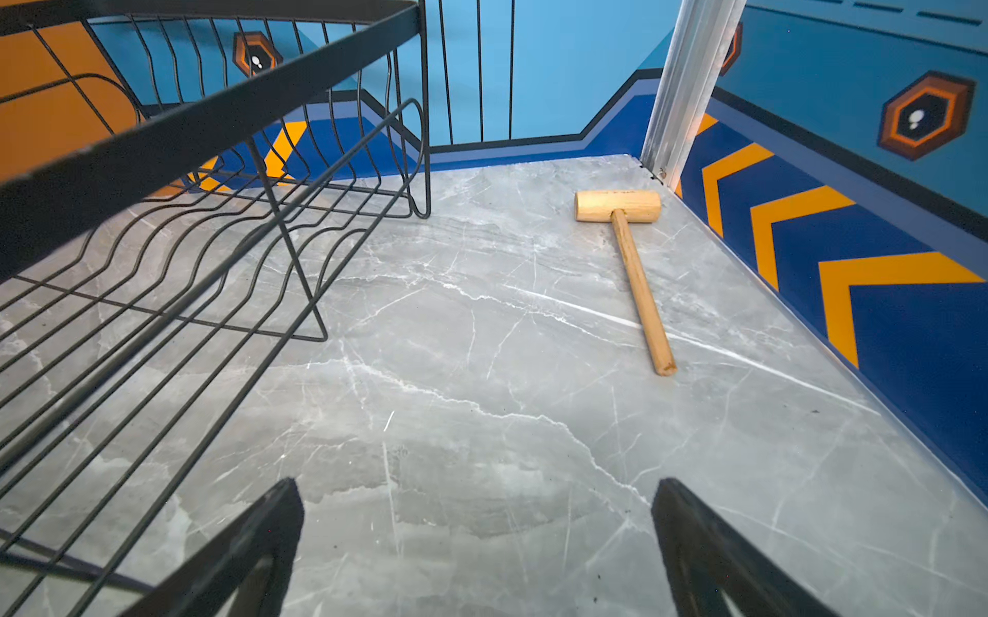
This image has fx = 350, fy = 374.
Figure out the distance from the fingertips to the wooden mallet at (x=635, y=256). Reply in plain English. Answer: From the fingertips, the distance to the wooden mallet at (x=635, y=256) comes to 22.9 cm.
